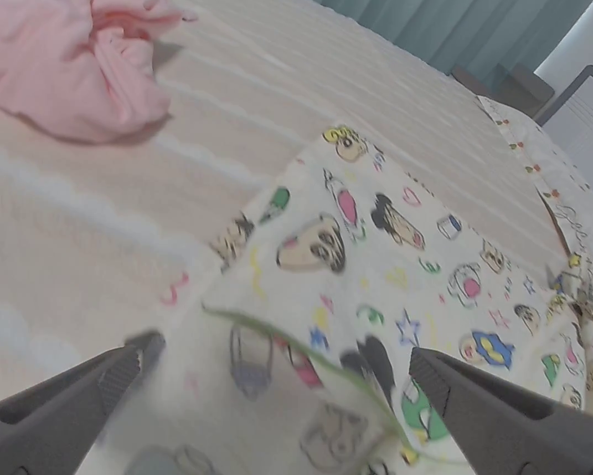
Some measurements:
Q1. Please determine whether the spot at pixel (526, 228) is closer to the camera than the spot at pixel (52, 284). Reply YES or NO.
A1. NO

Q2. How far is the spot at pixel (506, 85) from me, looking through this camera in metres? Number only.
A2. 1.148

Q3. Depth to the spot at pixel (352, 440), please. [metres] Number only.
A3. 0.130

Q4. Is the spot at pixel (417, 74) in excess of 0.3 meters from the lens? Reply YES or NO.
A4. YES

